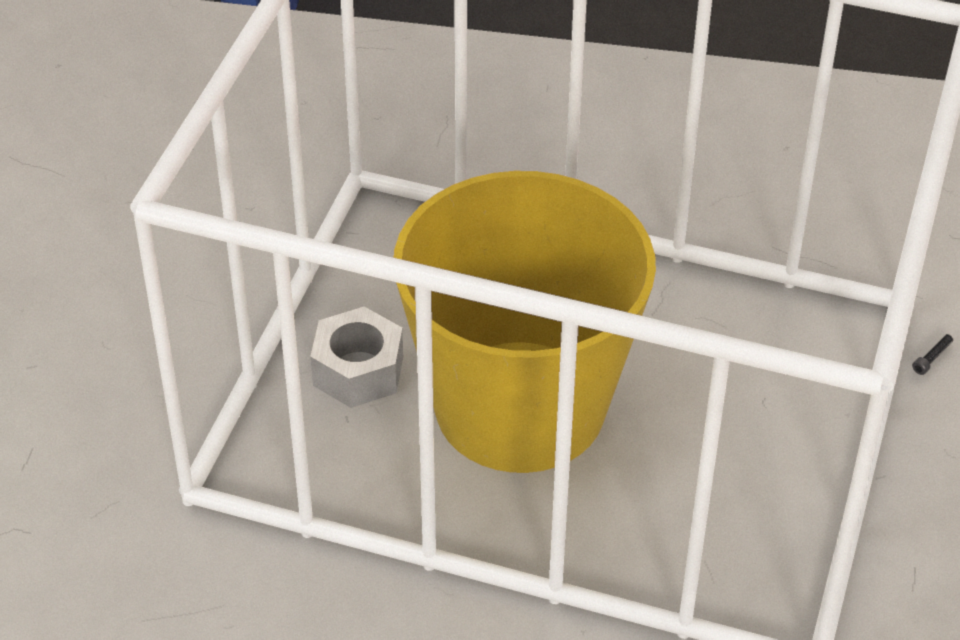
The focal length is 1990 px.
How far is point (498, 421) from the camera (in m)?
0.70
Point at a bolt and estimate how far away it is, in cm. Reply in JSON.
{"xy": [931, 355], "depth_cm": 76.3}
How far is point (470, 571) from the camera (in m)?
0.69
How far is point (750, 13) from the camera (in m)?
2.37
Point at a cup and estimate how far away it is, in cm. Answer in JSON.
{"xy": [538, 254], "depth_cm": 74.2}
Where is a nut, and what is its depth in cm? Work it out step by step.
Location: (352, 339)
Endpoints: (356, 309), (356, 405)
Size in the image = 405 - 309 = 96 px
Physical size ≈ 3.8 cm
Depth = focal length × physical size / size in the image = 1990 × 3.8 / 96 = 78.8 cm
